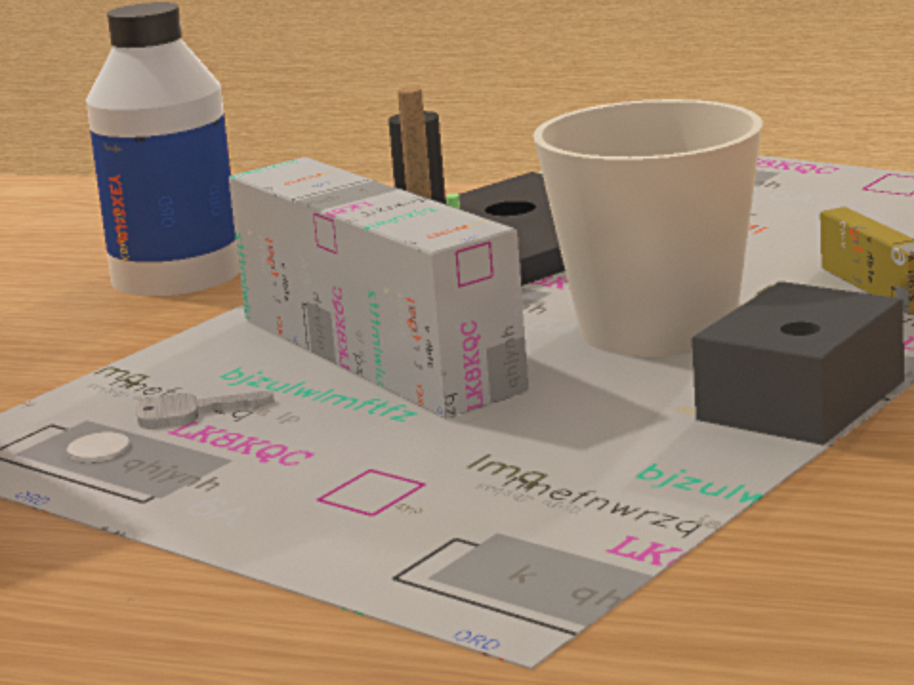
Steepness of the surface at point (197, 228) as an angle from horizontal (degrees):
90
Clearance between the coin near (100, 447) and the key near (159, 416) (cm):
1
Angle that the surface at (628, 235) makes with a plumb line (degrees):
9
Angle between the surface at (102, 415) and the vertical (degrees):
90
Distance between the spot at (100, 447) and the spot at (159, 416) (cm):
3
